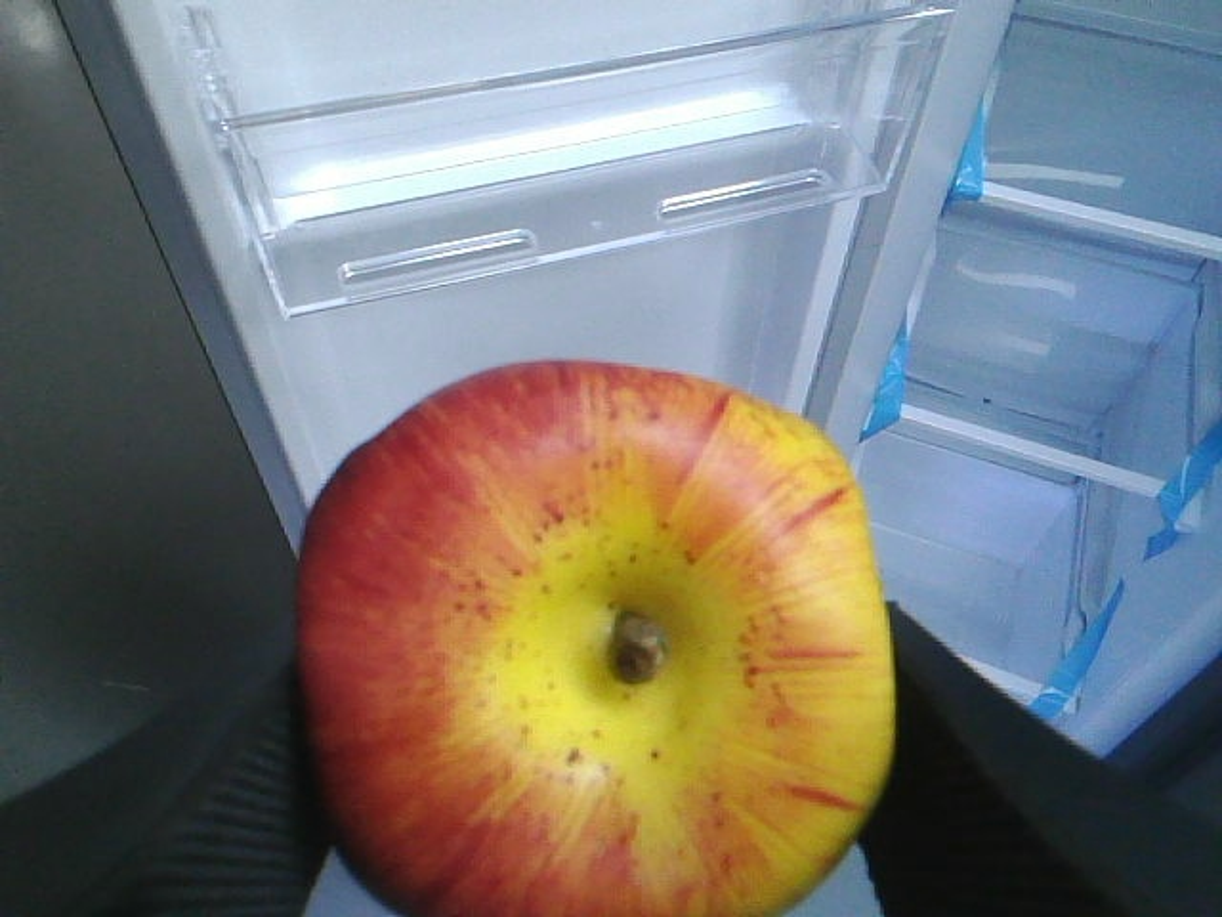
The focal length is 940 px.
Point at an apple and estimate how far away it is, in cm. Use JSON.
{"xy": [590, 574], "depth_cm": 9.6}
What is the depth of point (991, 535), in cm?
134.1
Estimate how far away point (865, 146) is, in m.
0.450
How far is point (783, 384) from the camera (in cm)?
59.6
